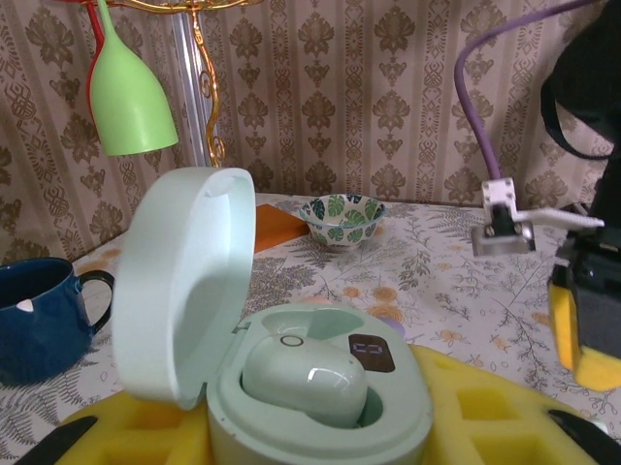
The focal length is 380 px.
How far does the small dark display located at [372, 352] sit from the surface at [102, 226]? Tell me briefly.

About 0.640 m, straight-line.

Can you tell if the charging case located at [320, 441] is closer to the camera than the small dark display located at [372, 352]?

yes

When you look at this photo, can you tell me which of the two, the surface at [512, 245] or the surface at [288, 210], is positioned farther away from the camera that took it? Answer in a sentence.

The surface at [288, 210] is farther.

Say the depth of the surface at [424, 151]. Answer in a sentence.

I'd estimate 0.710 m.

